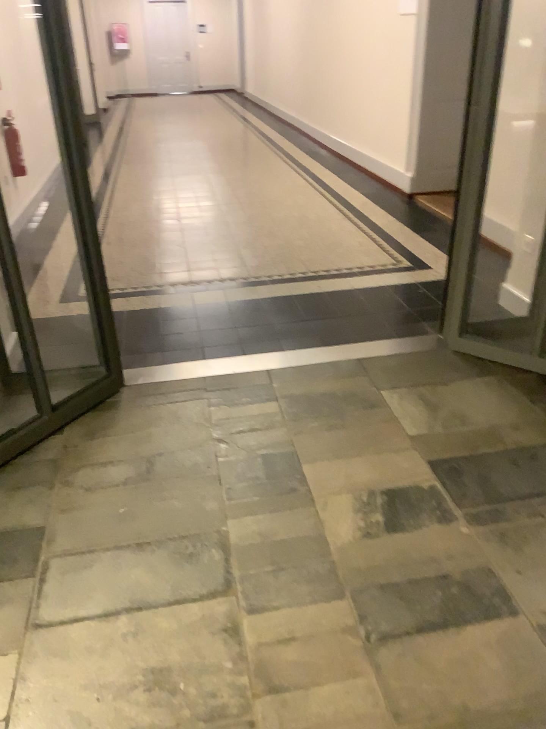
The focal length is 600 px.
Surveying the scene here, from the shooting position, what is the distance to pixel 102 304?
2.51m

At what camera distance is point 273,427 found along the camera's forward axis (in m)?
2.47

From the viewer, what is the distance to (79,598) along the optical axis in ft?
5.71

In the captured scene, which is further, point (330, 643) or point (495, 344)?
point (495, 344)

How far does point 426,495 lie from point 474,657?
24.3 inches

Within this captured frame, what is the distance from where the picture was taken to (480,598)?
66.9 inches

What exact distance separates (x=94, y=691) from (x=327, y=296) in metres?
2.61

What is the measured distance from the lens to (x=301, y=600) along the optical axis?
170 cm

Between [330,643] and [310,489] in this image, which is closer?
[330,643]

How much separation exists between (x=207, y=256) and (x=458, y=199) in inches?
83.6

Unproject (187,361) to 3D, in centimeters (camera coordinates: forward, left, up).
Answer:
(295, 41, -2)

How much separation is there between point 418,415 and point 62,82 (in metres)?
1.85

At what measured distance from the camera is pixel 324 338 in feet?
10.4

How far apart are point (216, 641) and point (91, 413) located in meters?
1.28

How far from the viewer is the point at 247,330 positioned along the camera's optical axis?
329 cm

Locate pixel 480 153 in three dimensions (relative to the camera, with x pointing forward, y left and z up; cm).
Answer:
(262, -91, 88)

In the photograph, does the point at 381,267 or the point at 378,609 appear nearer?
the point at 378,609

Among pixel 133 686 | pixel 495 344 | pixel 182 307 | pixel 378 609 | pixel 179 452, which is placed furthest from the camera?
pixel 182 307

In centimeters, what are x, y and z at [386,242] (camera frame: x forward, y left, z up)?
(466, -89, 88)

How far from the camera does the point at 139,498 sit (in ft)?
6.90

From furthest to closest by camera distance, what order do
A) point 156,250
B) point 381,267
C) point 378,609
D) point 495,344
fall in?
1. point 156,250
2. point 381,267
3. point 495,344
4. point 378,609

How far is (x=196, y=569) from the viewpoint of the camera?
1.82 metres

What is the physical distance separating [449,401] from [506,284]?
1.26 metres
